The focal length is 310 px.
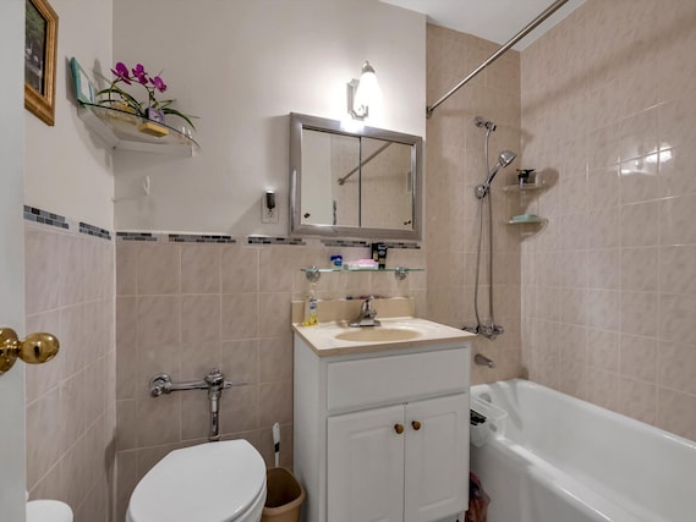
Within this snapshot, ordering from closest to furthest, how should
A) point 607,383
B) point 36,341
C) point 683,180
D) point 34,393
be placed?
1. point 36,341
2. point 34,393
3. point 683,180
4. point 607,383

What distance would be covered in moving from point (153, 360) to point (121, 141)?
88 cm

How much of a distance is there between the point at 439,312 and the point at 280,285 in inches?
37.8

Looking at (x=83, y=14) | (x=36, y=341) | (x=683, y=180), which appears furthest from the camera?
(x=683, y=180)

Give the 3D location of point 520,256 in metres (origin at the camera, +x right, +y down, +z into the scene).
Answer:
(1.17, -0.03, 2.02)

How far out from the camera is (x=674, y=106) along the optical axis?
1.29m

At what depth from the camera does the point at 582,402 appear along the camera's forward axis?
1.61m

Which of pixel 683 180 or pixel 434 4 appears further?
pixel 434 4

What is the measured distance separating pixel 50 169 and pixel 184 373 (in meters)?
0.87

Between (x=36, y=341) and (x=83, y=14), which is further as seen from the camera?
(x=83, y=14)

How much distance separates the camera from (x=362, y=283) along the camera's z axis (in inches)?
62.5

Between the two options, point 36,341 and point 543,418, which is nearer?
point 36,341

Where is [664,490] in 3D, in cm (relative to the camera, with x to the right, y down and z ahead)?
(133, 97, 123)

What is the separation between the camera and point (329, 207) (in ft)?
4.97

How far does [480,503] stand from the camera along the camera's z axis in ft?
4.37

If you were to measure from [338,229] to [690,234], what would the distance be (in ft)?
4.99

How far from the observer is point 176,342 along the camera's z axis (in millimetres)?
1321

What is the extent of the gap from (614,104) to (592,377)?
1431 millimetres

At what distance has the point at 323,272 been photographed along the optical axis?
1.51 meters

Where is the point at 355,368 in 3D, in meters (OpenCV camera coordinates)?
(0.03, 0.39, 1.10)

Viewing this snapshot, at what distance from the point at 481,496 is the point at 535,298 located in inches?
46.3

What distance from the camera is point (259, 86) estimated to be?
1.43 meters

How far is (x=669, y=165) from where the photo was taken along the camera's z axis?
1307mm
